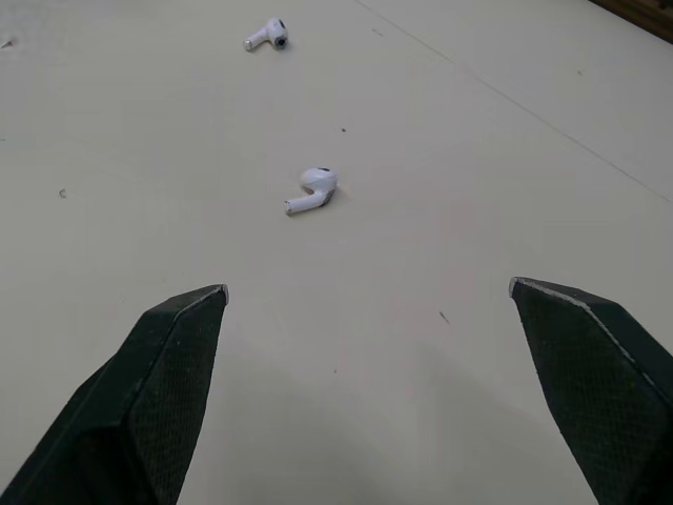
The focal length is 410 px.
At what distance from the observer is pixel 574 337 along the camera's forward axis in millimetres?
76

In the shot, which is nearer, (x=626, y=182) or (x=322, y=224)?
(x=322, y=224)

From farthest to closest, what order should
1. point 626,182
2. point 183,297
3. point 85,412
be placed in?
1. point 626,182
2. point 183,297
3. point 85,412

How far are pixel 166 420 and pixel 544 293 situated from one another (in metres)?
0.079

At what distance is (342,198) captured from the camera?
207 millimetres

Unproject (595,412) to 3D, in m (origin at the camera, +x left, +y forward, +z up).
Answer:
(-0.045, 0.070, -0.028)

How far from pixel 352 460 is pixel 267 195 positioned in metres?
0.128

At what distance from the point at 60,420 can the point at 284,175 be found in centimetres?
16.3

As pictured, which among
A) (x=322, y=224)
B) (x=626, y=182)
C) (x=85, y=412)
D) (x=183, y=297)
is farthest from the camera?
(x=626, y=182)

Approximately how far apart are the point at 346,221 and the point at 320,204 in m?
0.015

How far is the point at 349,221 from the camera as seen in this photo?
200 millimetres

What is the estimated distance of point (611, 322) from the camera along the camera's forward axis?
7.0cm

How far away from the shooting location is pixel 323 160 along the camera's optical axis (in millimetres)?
219

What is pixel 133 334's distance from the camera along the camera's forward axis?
0.071 m

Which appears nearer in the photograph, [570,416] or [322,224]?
[570,416]

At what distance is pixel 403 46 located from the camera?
0.307 m

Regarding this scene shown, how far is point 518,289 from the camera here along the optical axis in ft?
0.330

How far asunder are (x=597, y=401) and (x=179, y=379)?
0.073 meters

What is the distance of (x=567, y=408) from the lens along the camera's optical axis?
7.8 cm

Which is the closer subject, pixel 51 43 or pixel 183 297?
pixel 183 297

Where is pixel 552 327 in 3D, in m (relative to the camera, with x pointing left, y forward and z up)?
(-0.045, 0.085, -0.016)

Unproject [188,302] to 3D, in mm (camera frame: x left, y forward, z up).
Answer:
(31, 84, -10)

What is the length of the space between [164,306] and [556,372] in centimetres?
8.0
